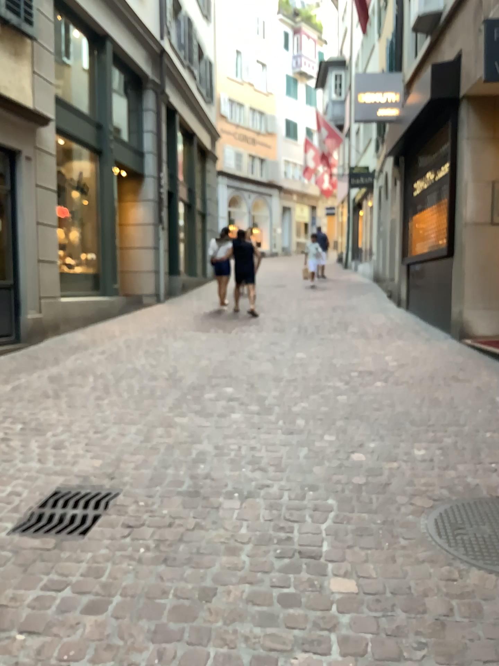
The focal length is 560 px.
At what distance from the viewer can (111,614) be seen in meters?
1.96

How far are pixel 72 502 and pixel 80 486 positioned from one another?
18 cm

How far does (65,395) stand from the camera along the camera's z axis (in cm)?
461

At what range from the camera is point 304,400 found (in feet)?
14.6

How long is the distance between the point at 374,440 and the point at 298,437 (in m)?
0.48

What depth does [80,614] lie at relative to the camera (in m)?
1.96

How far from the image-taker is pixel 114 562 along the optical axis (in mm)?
2273

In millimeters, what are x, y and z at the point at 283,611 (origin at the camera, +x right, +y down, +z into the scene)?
(121, 989, 1952)

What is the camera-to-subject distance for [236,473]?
3.09 m

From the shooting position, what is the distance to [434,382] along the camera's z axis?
486 centimetres

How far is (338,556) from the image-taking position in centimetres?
226

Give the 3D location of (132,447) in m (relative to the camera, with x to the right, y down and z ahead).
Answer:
(-0.72, 0.76, 3.52)

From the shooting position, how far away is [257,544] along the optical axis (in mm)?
2373

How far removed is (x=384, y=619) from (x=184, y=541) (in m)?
0.90

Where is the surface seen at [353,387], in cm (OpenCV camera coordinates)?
(89, 52, 478)

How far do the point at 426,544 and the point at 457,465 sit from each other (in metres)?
0.91

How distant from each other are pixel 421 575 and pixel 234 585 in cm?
71
